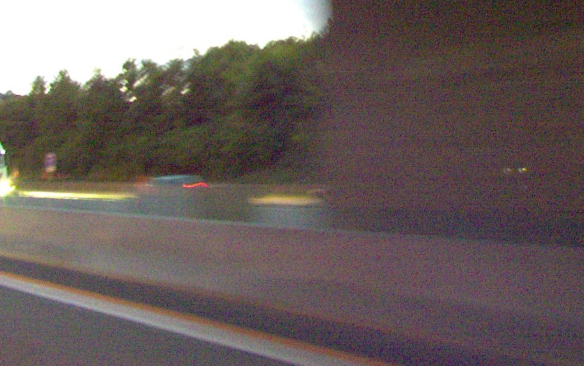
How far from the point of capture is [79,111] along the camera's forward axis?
67.2 m

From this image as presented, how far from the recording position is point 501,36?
7938mm

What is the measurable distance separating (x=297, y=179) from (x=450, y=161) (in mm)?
36745

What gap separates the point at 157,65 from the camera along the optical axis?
6243 cm

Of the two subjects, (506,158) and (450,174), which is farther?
(450,174)

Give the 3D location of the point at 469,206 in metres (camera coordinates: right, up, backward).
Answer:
(2.31, -0.29, -8.22)

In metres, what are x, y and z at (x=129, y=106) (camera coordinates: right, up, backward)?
(-17.18, 7.88, -68.08)

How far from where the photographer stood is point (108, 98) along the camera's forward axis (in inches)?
2625

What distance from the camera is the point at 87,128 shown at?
64990mm

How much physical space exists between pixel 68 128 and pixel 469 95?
7215 cm

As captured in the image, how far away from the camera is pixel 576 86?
7.39m

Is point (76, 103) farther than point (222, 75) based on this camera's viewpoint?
Yes

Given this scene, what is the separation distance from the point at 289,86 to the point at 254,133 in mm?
5473

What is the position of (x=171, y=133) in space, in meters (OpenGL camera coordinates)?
(-10.99, 4.47, -58.88)

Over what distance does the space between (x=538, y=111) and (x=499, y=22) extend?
1.19 m

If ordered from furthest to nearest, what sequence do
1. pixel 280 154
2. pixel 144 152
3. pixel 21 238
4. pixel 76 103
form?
pixel 76 103 → pixel 144 152 → pixel 280 154 → pixel 21 238

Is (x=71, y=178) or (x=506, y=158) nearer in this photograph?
(x=506, y=158)

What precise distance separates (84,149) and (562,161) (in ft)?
217

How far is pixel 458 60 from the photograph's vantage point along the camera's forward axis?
8.43 meters

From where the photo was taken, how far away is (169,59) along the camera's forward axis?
210 feet

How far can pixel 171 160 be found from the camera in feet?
178

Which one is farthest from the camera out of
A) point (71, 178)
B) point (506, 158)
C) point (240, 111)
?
point (71, 178)

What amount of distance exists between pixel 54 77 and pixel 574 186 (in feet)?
244
